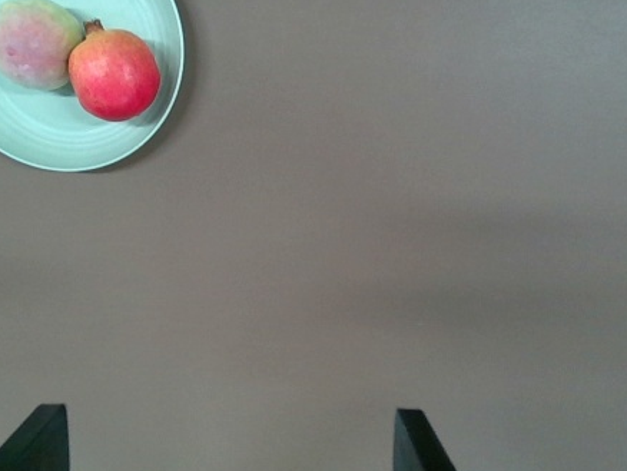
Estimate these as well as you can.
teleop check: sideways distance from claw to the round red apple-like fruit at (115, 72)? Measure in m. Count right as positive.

-0.117

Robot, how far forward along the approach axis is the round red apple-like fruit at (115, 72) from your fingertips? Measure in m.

0.314

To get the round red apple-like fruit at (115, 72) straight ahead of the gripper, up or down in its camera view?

up

